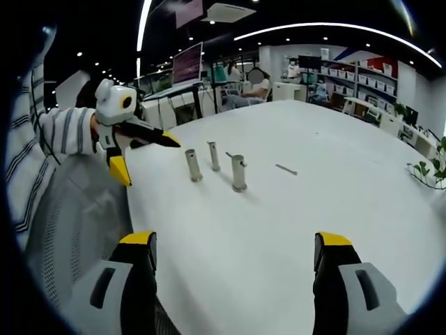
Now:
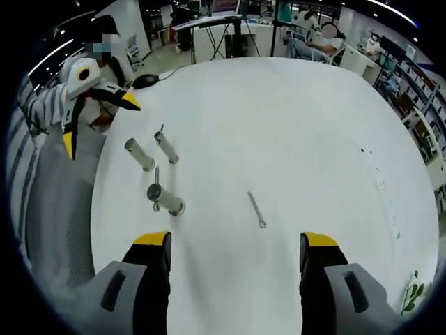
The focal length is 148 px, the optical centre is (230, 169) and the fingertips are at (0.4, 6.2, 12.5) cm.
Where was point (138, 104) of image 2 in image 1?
[176, 140]
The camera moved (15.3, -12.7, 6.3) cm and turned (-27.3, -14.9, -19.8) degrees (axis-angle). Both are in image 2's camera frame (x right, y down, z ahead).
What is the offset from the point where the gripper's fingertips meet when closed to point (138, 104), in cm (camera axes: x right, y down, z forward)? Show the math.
In image 1: (176, 140)
Lens distortion: too large to triangulate
Estimated depth ≈ 20.8 cm
Right of the camera ≈ -16.6 cm
Down from the camera ≈ -11.6 cm
From the fingertips = (right, down, depth) - fingertips = (-16.6, -11.6, 20.8) - (0.4, 6.2, 12.5) = (-17.0, -17.8, 8.3) cm
Is that point where the fingertips would close? no
